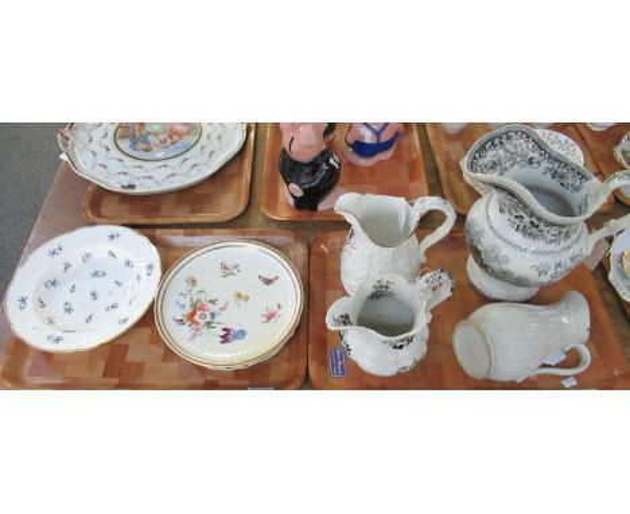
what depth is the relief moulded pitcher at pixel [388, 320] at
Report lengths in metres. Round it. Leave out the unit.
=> 0.82
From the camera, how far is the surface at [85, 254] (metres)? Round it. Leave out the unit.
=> 0.98
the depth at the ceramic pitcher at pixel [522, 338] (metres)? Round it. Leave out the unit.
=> 0.81
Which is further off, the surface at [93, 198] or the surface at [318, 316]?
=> surface at [93, 198]
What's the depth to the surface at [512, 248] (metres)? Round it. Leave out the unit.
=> 0.80
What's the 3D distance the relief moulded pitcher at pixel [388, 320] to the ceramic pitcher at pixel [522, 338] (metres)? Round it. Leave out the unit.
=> 0.18
